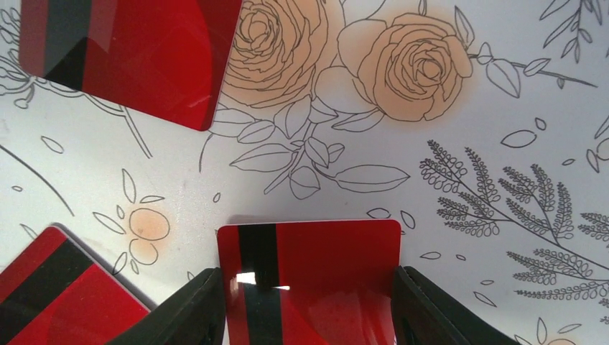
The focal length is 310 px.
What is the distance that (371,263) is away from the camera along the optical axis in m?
0.094

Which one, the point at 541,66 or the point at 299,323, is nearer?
the point at 541,66

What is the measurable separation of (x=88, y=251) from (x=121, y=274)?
0.041 feet

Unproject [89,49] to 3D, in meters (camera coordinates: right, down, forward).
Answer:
(-0.057, -0.033, 0.081)

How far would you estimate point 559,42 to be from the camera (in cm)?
7.5

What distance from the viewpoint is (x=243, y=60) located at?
8.0 centimetres

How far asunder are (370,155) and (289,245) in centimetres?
3.6

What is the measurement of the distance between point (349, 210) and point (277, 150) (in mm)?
27

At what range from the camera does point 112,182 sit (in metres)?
0.091

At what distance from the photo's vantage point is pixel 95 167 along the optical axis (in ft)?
0.295

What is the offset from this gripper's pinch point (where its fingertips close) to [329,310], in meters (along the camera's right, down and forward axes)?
(0.006, 0.009, 0.003)

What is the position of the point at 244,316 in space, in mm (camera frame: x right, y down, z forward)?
(-20, 46, 100)

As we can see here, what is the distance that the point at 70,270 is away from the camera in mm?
99

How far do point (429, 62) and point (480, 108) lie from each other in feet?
0.060

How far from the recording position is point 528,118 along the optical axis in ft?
0.264

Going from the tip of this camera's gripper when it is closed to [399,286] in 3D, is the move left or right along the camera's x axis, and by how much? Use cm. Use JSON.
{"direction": "right", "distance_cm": 2.1}

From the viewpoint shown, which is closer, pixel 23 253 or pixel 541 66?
pixel 541 66

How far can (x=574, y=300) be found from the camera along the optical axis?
9.5 cm

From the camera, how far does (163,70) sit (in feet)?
0.266

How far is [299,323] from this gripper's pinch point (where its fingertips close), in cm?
1.6

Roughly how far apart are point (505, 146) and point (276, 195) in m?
0.064

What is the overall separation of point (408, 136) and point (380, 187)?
0.016 metres

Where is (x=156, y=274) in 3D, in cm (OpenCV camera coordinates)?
(-4.8, 3.2, 9.9)
